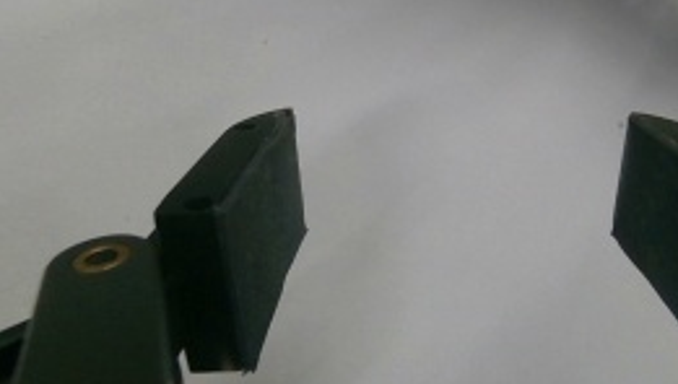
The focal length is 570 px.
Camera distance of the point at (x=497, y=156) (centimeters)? 19.0
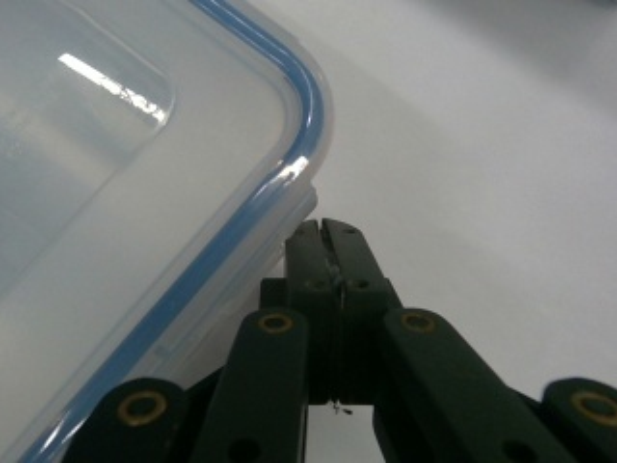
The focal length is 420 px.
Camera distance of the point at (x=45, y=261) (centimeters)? 12.8
